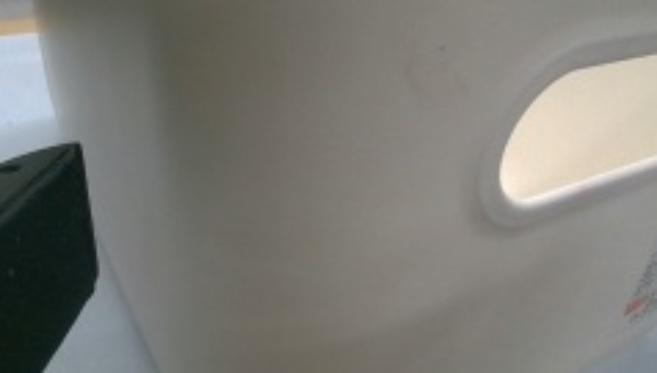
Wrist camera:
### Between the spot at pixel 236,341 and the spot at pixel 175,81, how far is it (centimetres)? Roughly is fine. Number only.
5

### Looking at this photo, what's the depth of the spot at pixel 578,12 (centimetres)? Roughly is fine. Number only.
10

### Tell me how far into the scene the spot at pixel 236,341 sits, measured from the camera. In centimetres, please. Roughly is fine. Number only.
12

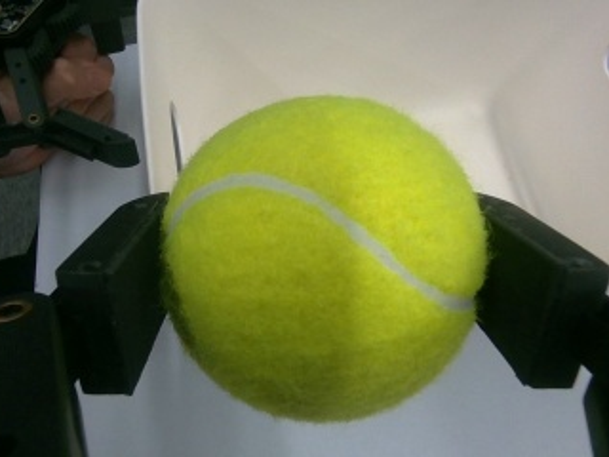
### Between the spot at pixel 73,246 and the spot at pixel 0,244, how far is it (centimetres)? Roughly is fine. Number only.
91

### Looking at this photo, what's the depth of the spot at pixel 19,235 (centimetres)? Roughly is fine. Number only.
99

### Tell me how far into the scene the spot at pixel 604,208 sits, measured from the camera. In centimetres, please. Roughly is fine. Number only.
26

